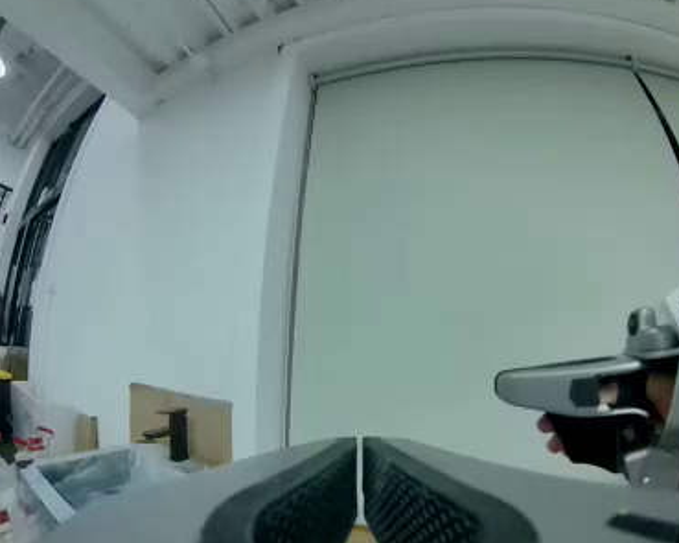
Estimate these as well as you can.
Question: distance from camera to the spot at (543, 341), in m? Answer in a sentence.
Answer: In this image, the depth of the spot at (543, 341) is roughly 0.739 meters.

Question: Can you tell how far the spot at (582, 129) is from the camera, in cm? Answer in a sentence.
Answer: Seen from the camera, the spot at (582, 129) lies at a depth of 86.8 centimeters.

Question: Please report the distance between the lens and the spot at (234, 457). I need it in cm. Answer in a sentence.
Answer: The distance from the camera to the spot at (234, 457) is 74.7 centimeters.

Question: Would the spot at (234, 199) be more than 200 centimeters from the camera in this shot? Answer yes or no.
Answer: no

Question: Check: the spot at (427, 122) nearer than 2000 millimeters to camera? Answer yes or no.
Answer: yes

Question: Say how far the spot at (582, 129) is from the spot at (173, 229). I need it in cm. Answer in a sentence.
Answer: The direct distance between the spot at (582, 129) and the spot at (173, 229) works out to 181.2 centimeters.

